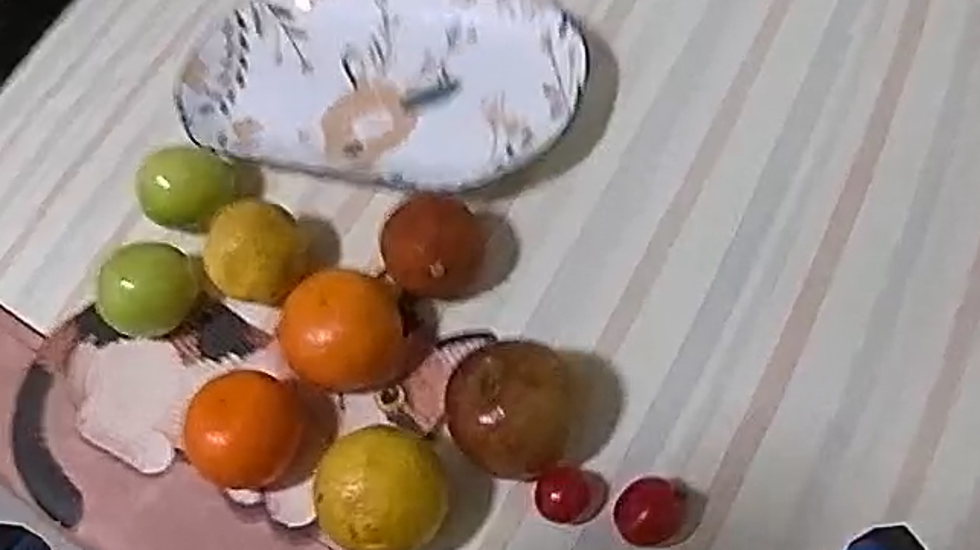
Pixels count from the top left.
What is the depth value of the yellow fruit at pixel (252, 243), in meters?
0.507 m
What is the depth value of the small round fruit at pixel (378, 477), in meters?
0.410 m
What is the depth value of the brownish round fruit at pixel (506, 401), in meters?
0.418 m
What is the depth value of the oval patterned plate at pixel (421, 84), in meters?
0.588 m
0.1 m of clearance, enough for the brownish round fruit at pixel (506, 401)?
yep
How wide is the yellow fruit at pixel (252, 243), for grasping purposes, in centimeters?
5.5 cm
